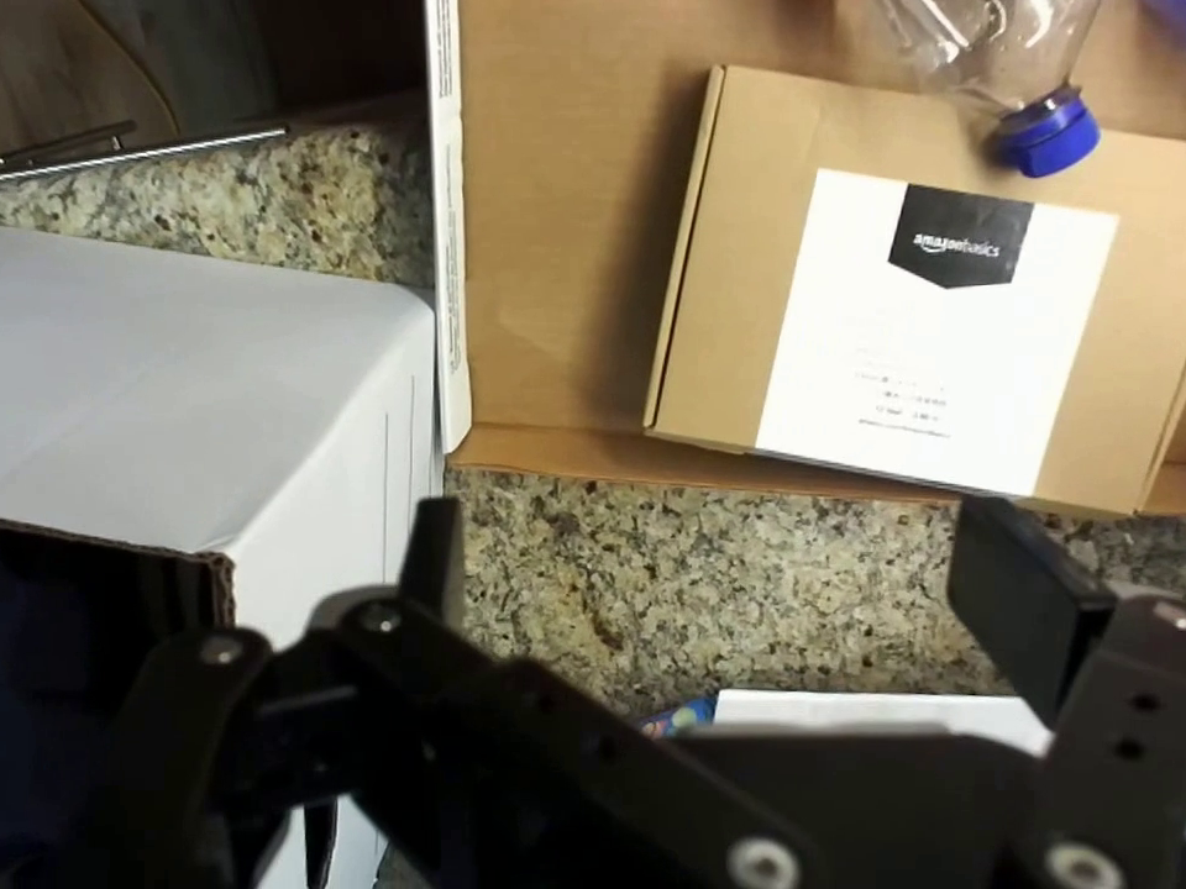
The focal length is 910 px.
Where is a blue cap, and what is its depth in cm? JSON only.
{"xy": [1048, 137], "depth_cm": 35.8}
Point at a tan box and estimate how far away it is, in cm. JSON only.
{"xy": [938, 319], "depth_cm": 39.9}
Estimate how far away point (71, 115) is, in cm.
123.9
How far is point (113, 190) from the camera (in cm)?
45.1
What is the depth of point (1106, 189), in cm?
37.0
